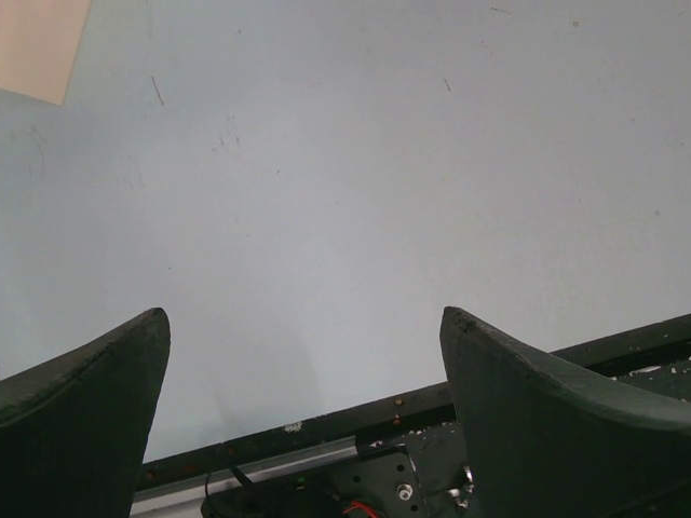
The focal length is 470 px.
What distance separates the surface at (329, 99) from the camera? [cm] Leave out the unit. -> 38
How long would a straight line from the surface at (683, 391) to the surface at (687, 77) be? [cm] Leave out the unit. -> 25
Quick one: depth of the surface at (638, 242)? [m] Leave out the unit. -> 0.39
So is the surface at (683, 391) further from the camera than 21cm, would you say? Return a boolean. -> True
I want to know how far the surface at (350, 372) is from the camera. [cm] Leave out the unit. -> 41
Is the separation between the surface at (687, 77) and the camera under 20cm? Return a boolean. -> False
